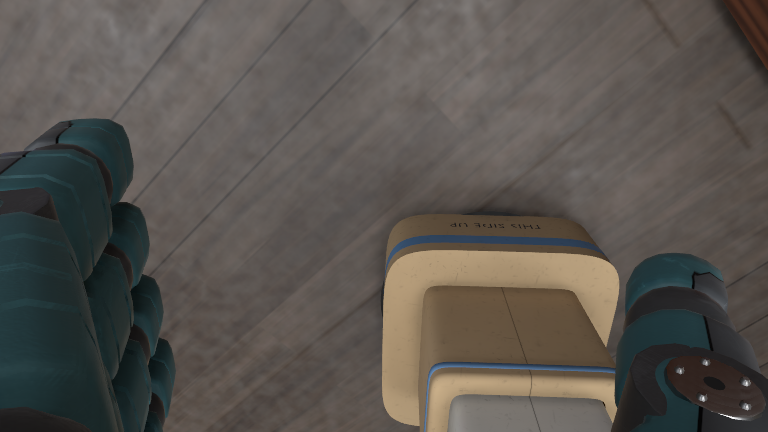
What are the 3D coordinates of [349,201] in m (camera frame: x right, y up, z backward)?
(-0.084, 0.035, -1.195)

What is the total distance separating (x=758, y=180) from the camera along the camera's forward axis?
3.732 ft

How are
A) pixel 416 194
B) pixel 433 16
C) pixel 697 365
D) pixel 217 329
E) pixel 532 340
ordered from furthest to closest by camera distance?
pixel 217 329
pixel 416 194
pixel 433 16
pixel 532 340
pixel 697 365

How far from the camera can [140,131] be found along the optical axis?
3.730 feet

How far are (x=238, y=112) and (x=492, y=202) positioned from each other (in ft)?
2.055

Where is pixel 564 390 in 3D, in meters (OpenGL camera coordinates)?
(0.297, -0.287, -0.809)

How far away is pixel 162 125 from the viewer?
3.704ft

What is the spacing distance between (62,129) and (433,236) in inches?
37.79

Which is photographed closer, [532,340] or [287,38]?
[532,340]

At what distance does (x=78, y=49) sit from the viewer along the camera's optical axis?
1.063 meters

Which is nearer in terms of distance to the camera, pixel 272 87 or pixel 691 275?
pixel 691 275

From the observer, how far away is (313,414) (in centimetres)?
150.1

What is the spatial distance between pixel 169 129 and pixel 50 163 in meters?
1.122

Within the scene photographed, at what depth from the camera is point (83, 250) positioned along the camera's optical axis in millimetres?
106

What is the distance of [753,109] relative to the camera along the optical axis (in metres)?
1.070

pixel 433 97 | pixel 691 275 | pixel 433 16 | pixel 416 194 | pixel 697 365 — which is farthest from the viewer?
pixel 416 194

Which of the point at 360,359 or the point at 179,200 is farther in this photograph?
the point at 360,359

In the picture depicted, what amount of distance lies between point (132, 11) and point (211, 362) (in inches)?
37.00

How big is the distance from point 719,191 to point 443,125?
0.669 metres

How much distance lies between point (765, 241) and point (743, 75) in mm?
430

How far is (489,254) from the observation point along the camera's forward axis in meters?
1.020

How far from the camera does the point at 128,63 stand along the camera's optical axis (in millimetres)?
1072

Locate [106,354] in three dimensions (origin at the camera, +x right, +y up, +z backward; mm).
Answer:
(-65, -33, -116)
